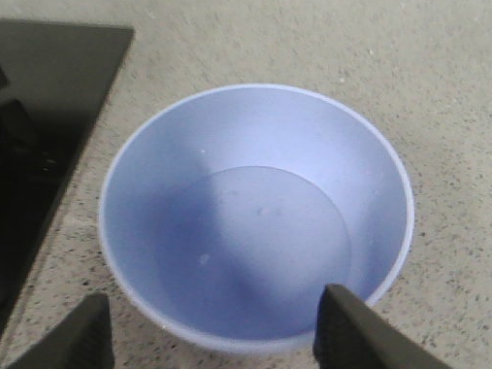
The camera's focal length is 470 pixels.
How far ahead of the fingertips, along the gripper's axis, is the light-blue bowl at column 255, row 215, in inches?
About 6.7 inches
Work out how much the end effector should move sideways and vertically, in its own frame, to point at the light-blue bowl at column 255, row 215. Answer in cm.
2.6 centimetres right and 4.3 centimetres down
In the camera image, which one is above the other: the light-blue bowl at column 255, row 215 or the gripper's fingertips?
The light-blue bowl at column 255, row 215
